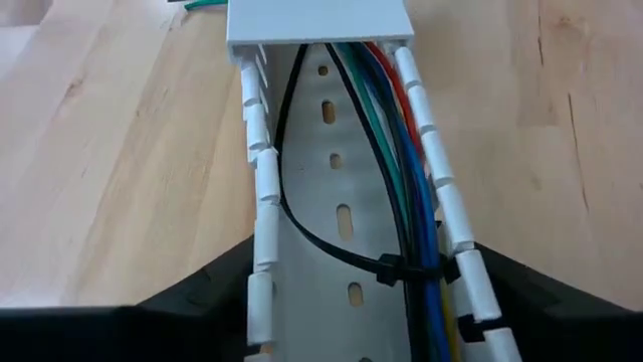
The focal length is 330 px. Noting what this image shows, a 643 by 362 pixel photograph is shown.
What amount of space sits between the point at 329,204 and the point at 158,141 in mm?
90

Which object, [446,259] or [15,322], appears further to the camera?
[446,259]

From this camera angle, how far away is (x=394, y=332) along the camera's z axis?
0.348 feet

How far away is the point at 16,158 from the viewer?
159mm

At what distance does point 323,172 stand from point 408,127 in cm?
4.6

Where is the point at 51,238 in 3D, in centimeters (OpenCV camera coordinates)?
(-11.8, 2.4, 13.9)

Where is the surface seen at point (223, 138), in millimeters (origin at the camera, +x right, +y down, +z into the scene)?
(-46, -21, 149)

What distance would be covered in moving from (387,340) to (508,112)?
10.4 centimetres

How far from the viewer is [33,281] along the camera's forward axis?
0.133 m

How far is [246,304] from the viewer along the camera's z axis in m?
0.072

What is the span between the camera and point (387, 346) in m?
0.105

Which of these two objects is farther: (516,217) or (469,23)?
(469,23)

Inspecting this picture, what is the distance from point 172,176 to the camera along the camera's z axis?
14.4 centimetres

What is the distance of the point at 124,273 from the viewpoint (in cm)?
12.9

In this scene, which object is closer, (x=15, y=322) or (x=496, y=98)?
(x=15, y=322)

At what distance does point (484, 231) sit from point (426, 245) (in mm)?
42

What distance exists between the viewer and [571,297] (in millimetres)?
61

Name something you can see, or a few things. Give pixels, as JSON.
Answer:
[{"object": "cables", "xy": [407, 181]}, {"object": "ziptie", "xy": [348, 257]}]
